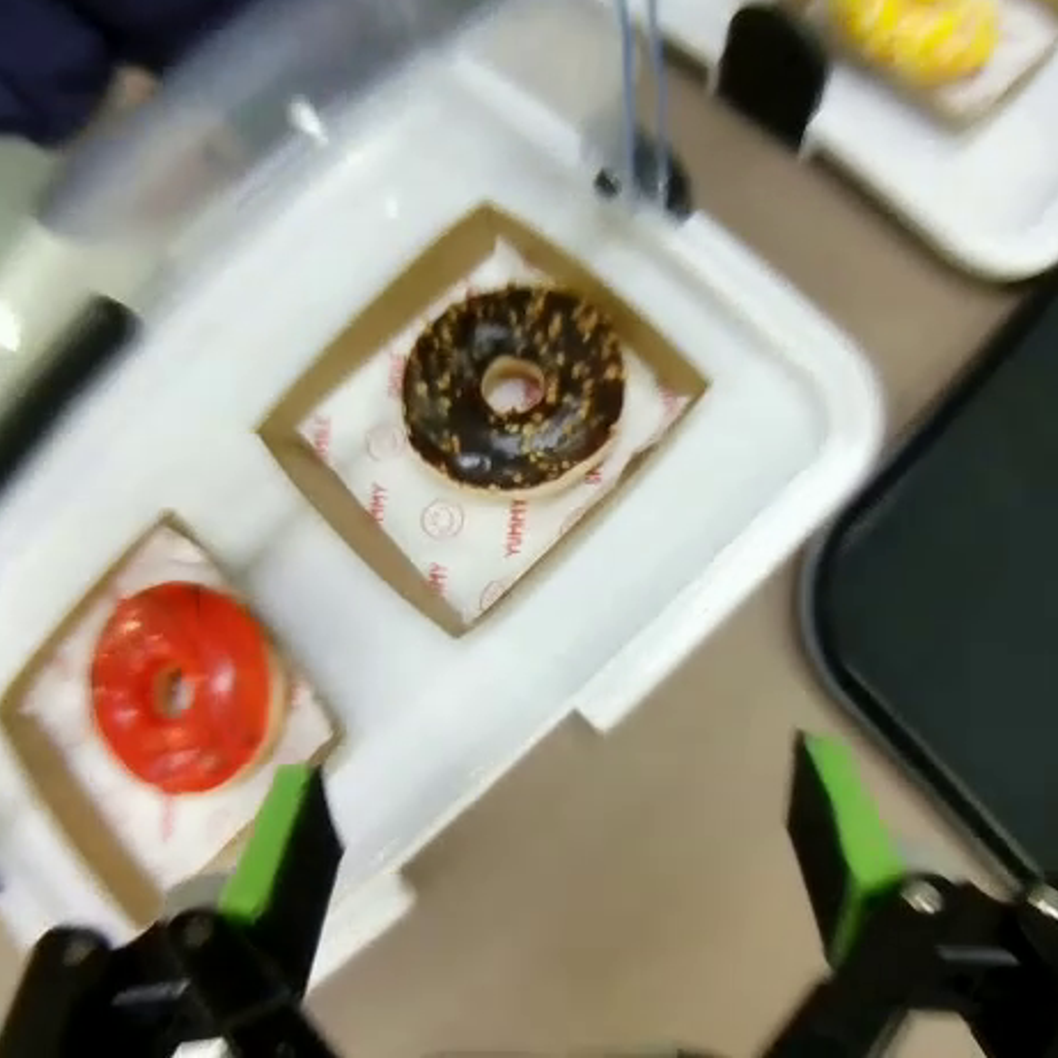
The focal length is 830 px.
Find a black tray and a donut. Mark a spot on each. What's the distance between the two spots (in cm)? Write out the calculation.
Black tray: pixel (1015, 597), depth ≈ 30.7 cm
Donut: pixel (535, 333), depth ≈ 33.0 cm
Difference across the image ≈ 23.3 cm
Depth difference = 33.0 − 30.7 = 2.3 cm
Total distance = √(difference across the image² + depth difference²) = √(23.3² + 2.3²) = 23.4 cm
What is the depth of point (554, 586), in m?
0.340
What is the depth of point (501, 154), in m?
0.374
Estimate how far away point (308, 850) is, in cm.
12.3
